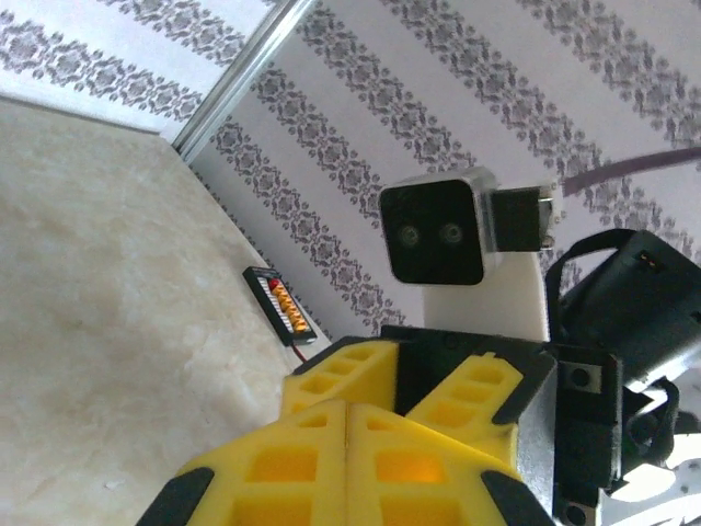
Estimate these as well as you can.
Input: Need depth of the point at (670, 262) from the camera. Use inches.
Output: 7.4 inches.
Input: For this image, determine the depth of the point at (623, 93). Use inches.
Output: 24.3 inches.
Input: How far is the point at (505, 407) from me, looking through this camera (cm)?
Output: 10.9 centimeters.
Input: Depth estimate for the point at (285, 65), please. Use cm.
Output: 79.9 centimeters.
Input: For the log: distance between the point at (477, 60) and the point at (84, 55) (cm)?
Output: 58.2 centimeters.
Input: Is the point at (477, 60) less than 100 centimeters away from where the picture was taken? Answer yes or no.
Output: Yes.
